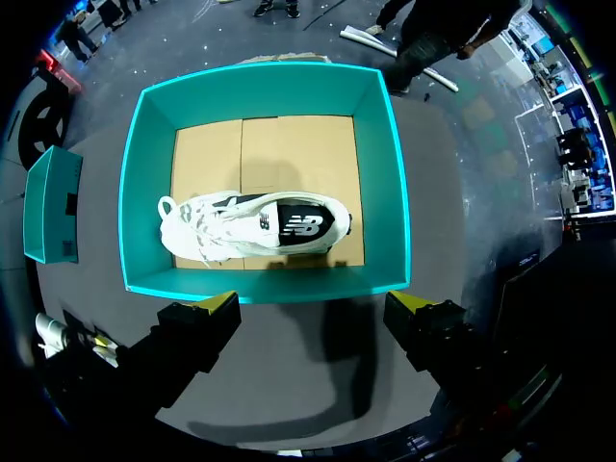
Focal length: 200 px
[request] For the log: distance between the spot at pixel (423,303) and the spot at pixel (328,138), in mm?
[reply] Straight line: 333mm.
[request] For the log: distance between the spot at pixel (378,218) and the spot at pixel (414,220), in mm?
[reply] Straight line: 139mm.
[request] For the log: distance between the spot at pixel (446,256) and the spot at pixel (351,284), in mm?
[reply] Straight line: 293mm.
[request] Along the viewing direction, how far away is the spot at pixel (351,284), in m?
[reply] The depth is 0.234m.
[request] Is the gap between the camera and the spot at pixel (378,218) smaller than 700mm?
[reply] yes
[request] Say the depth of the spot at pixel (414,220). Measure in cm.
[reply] I'd estimate 37.7cm.
